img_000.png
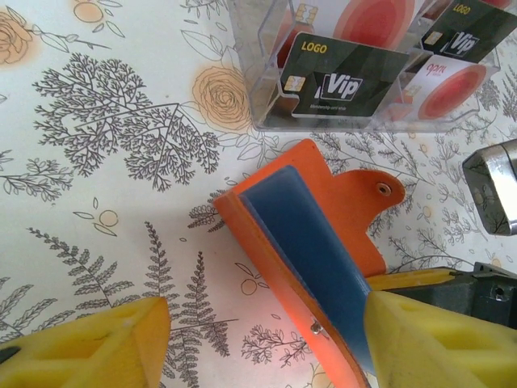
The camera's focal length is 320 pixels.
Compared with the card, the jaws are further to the left in the image.
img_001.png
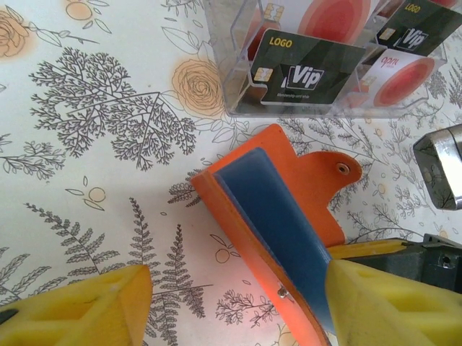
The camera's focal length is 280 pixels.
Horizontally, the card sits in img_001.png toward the right.
